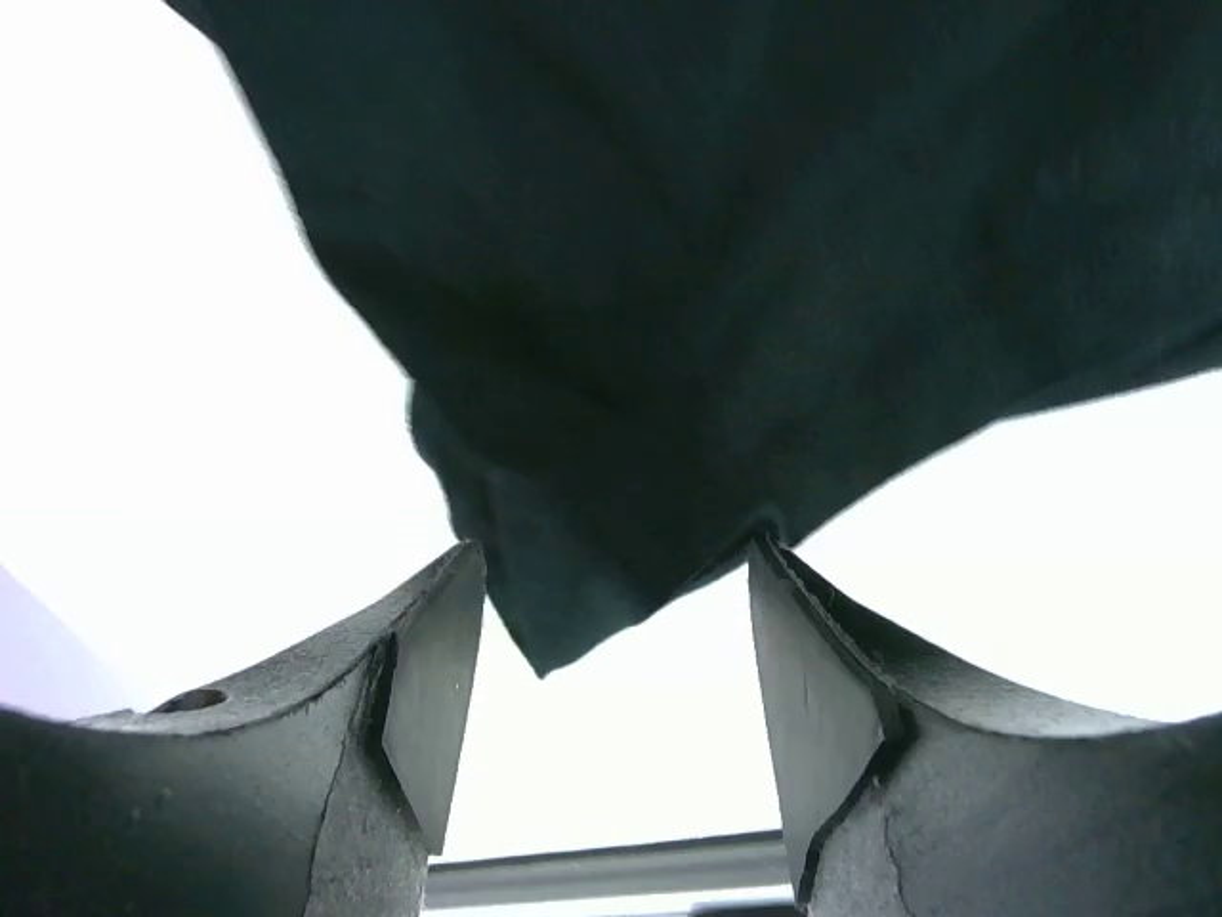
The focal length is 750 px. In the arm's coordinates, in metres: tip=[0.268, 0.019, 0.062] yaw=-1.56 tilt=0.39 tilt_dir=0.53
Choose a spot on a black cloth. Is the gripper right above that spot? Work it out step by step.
Black cloth: pixel (707, 262)
Where the gripper would land: (639, 478)
Error right in the image ≈ 0.014 m
Error up in the image ≈ 0.050 m
Image right, in the arm's axes = (cos(yaw), sin(yaw)) = (cos(-1.56), sin(-1.56)) = (0.011, -1.000)
Image up, in the arm's axes = (-sin(yaw), cos(yaw)) = (1.000, 0.011)
Move = error right × image right + error up × image up = 0.014 × (0.011, -1.000) + 0.050 × (1.000, 0.011) = (0.050, -0.013) m
Goal = tip + move = (0.268, 0.019) + (0.050, -0.013) = (0.318, 0.006) m
Length of the move = √(0.050² + (-0.013)²) = 0.052 m
Lined up (within 0.02 m)? 0.052 ≥ 0.02, so no
